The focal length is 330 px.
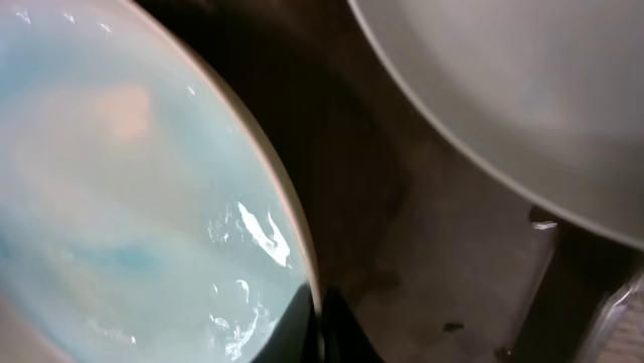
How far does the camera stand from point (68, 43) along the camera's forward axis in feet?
0.33

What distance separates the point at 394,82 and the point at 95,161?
4.15 inches

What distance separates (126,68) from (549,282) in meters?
0.15

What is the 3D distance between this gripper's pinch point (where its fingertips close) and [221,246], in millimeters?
38

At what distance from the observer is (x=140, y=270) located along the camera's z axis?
12.4 centimetres

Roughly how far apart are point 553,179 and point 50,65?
0.528 ft

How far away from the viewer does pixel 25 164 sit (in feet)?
0.40

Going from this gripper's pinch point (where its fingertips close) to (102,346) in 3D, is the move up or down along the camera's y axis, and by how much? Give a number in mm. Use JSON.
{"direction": "down", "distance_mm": 35}

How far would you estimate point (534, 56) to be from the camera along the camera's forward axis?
0.09 m

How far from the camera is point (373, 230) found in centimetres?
11.5

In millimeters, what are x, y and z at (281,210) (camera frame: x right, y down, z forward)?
(-11, 9, 95)

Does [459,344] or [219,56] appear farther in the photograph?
[459,344]

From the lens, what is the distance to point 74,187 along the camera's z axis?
0.393ft

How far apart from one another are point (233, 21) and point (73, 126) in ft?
0.22

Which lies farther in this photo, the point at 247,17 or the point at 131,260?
the point at 131,260

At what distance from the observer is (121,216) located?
0.12 metres

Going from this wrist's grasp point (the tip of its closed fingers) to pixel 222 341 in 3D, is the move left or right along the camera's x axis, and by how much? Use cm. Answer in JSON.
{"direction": "left", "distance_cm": 3.5}

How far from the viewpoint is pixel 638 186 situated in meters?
0.09

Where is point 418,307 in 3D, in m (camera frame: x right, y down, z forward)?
(0.037, 0.048, 0.123)

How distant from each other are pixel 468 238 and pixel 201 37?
4.25 inches

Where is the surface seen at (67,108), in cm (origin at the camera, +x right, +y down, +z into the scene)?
(-8.5, -2.4, 10.9)

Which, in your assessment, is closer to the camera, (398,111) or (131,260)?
(398,111)

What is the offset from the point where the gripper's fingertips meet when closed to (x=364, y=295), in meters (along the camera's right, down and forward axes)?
(0.018, 0.010, 0.031)

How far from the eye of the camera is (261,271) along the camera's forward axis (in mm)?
105

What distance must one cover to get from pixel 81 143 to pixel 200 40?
0.186ft
